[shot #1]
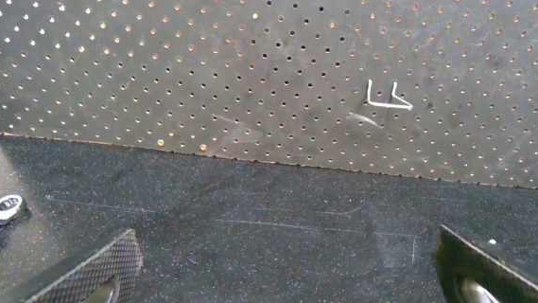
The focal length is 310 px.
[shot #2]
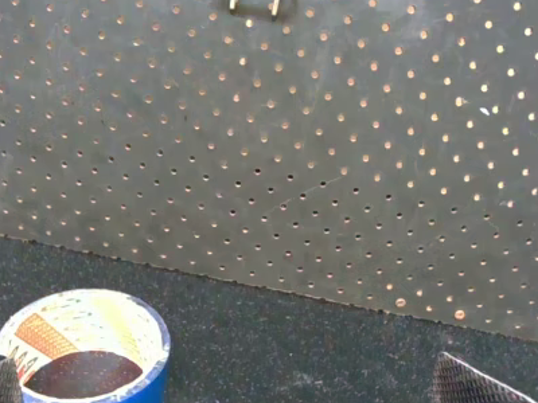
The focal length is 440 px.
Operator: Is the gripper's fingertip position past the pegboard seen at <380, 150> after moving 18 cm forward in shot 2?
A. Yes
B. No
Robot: B
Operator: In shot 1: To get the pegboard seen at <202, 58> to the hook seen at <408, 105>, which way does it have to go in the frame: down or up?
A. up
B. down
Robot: B
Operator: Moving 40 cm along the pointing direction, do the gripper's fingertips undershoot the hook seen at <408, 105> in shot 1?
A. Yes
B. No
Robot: B
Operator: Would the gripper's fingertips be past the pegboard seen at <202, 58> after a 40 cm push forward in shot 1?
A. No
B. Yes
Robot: B
